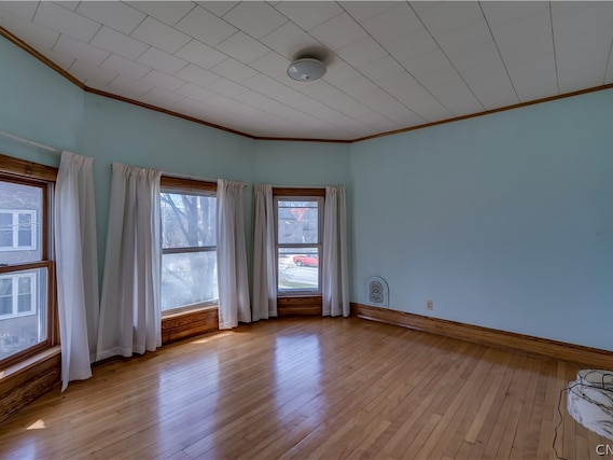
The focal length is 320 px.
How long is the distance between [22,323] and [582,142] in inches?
203

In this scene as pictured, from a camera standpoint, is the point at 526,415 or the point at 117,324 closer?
the point at 526,415

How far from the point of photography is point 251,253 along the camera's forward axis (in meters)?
4.51

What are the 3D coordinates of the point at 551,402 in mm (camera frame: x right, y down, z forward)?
(1836, 1298, 2462)

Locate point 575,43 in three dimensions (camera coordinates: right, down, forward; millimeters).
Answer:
(1933, -1342, 2360)

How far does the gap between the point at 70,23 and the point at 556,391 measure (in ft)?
14.7

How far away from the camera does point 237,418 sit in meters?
2.19

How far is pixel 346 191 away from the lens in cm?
481

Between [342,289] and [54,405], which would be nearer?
[54,405]

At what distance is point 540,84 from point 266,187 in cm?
319

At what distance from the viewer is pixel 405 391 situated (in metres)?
2.61

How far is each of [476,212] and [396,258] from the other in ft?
3.70

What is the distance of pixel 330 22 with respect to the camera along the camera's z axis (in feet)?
6.72

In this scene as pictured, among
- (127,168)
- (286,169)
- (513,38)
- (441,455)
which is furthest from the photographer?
(286,169)

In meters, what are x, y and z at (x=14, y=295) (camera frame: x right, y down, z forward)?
(-2.20, 0.49, 2.29)

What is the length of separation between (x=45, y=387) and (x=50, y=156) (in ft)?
6.05

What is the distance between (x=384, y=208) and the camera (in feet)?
14.7

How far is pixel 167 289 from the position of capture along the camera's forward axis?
3.62 metres

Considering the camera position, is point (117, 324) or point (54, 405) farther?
point (117, 324)

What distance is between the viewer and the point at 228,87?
2976 mm

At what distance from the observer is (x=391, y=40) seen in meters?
2.27

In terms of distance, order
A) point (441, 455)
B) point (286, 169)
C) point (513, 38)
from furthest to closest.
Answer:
1. point (286, 169)
2. point (513, 38)
3. point (441, 455)

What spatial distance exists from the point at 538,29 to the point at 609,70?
1145 millimetres
